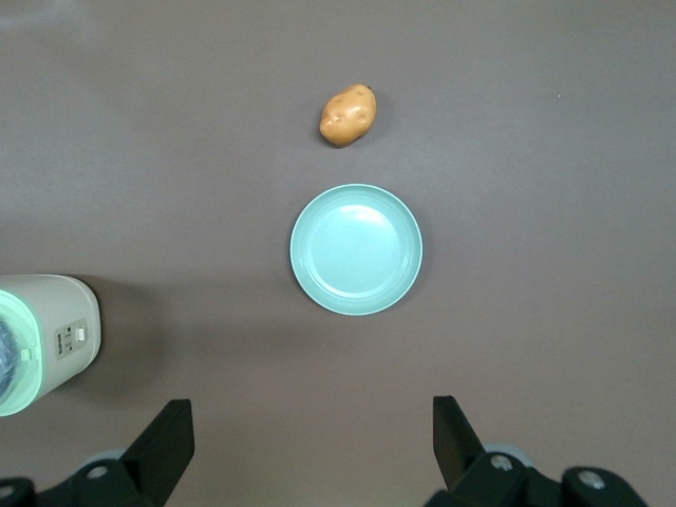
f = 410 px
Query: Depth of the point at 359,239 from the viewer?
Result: Depth: 625 millimetres.
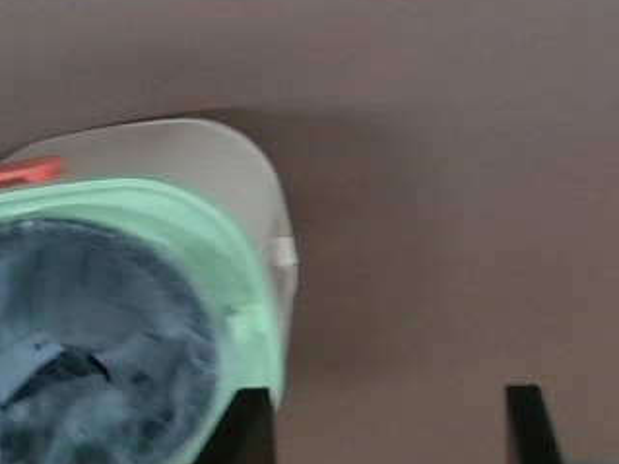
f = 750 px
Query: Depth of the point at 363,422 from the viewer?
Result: Depth: 588 millimetres.
